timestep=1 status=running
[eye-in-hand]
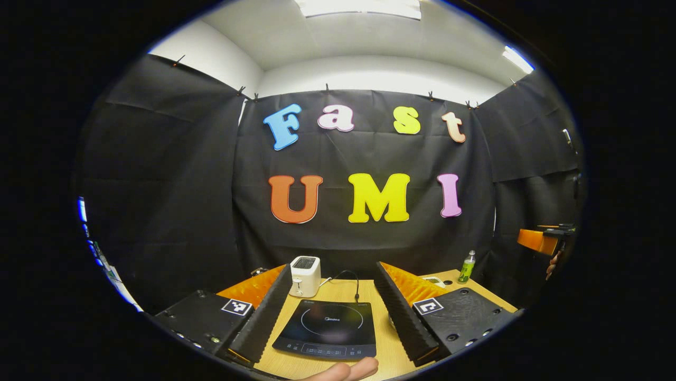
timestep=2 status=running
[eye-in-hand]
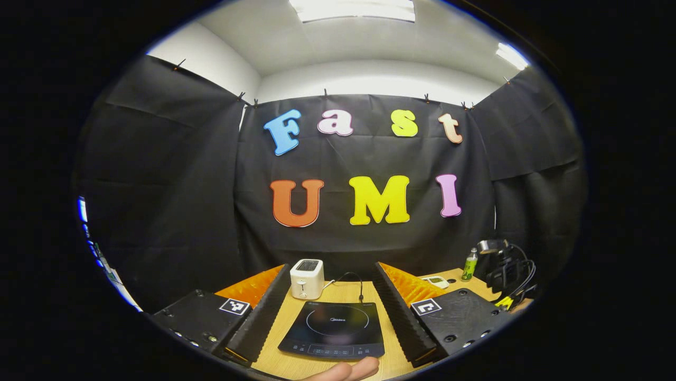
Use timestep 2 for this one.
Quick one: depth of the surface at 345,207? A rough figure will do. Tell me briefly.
Estimated at 910mm.
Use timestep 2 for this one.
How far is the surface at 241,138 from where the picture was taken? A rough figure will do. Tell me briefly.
Approximately 974mm.
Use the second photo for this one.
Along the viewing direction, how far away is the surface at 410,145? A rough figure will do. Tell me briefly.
The camera is 938mm from the surface at 410,145.
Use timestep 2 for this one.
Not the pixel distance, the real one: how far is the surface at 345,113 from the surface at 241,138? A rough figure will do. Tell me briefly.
About 730mm apart.
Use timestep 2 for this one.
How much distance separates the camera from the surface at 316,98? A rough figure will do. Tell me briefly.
1007mm or so.
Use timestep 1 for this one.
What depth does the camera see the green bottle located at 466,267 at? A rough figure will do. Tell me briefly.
I'd say 543mm.
